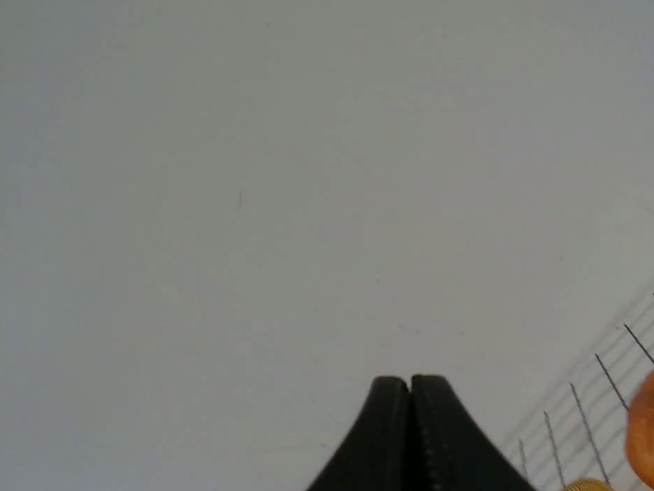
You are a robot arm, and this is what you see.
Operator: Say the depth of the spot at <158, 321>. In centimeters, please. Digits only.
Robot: 79.3
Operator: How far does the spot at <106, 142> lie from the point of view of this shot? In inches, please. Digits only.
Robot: 29.6
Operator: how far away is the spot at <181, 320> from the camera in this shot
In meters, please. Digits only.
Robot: 0.789
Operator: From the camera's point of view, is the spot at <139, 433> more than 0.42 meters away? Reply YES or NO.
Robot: YES
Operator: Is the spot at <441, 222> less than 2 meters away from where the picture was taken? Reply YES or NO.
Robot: YES
